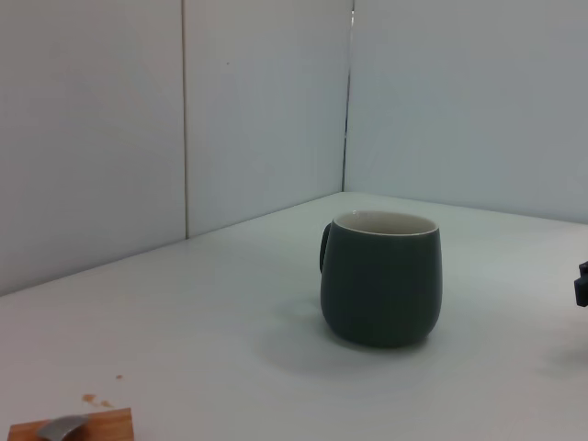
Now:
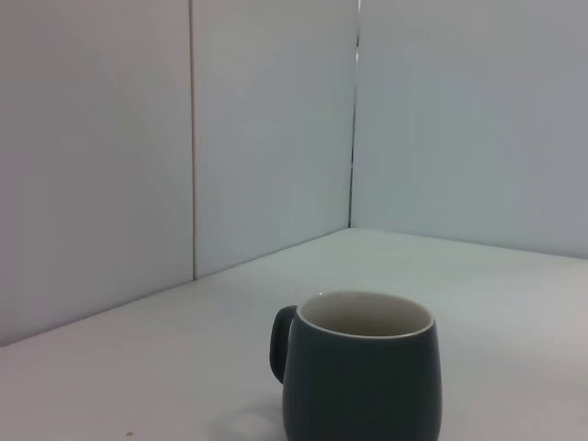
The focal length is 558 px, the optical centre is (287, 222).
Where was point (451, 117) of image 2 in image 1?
[446, 79]
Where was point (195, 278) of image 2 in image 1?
[188, 237]
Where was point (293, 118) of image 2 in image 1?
[287, 78]
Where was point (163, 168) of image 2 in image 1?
[154, 126]
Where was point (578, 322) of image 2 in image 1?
[562, 279]
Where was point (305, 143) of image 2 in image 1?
[299, 105]
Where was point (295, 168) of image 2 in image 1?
[288, 130]
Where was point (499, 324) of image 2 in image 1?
[484, 281]
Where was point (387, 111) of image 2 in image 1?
[382, 74]
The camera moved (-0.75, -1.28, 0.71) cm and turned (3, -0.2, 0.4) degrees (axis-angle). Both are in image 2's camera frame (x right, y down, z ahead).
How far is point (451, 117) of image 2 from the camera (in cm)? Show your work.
Same point in image 1: (446, 79)
Lens distortion: small
Without the rotation = (446, 79) rotated by (-3, 0.2, -0.4) degrees = (445, 109)
Disparity in y = 109 - 117 = -8 px, too small to triangulate
Depth by eye ≈ 85.7 cm
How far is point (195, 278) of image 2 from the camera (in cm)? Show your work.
Same point in image 1: (188, 237)
Lens distortion: small
Without the rotation = (188, 237) rotated by (-3, 0.2, -0.4) degrees = (190, 267)
Disparity in y = 267 - 278 = -11 px
Pixels from centre = 267 - 222 = 45 px
Depth = (focal length · move down - pixels from centre · move ahead) / disparity = (558 · (-1.28) - 45 · 0.71) / (-11) = (-714.24 - 31.95) / (-11) = -746.19 / (-11) = 67.8 cm
